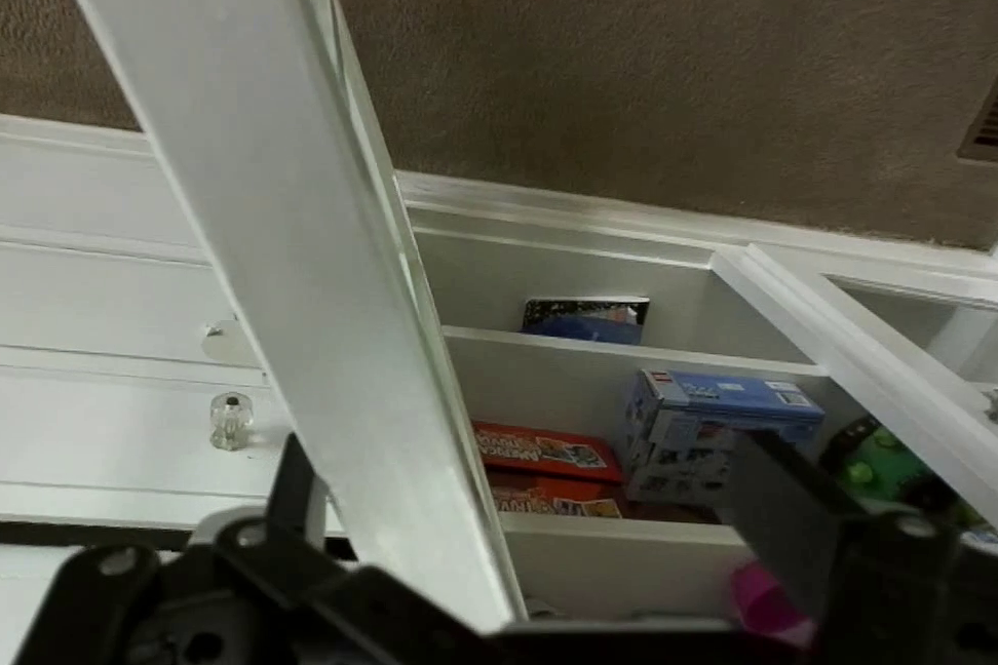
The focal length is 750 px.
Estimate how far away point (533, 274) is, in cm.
109.9
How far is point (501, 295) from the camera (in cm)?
111.3
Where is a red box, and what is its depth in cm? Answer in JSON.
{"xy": [533, 451], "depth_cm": 83.3}
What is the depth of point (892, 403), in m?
0.78
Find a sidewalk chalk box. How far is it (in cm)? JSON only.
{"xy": [693, 409], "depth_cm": 79.5}
